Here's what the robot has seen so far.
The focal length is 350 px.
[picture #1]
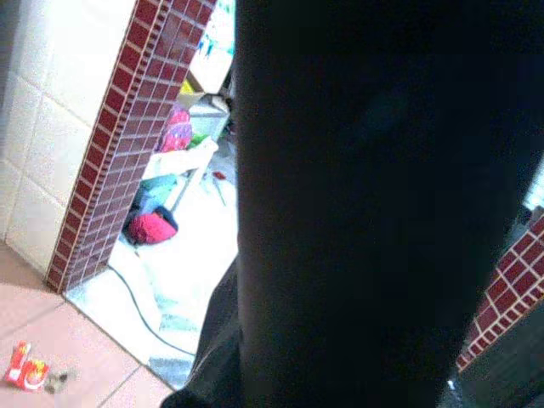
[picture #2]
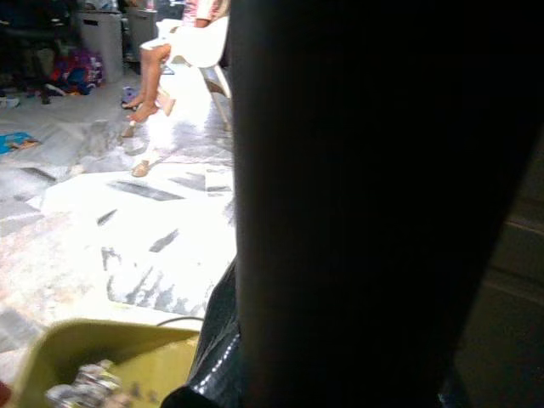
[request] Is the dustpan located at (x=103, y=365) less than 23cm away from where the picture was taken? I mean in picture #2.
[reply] nope
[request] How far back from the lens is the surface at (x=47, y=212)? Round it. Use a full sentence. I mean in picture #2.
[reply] Looking through the camera, the surface at (x=47, y=212) is about 133cm away.
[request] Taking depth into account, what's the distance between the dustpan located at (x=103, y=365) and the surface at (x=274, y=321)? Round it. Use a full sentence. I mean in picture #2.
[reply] The surface at (x=274, y=321) lies at a distance from the dustpan located at (x=103, y=365) of about 58cm.
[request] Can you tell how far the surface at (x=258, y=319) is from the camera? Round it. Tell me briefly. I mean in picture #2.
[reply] From the lens, the surface at (x=258, y=319) is about 7cm away.
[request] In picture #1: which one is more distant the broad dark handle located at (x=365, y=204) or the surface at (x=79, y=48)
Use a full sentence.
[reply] Of the broad dark handle located at (x=365, y=204) and the surface at (x=79, y=48), the more distant from the viewpoint is the surface at (x=79, y=48).
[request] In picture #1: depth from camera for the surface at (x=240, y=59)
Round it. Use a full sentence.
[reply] The z-distance from the camera to the surface at (x=240, y=59) is 6cm.
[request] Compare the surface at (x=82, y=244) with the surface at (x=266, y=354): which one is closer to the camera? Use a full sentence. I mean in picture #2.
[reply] Checking the surface at (x=82, y=244) against the surface at (x=266, y=354), the one with less depth is the surface at (x=266, y=354).
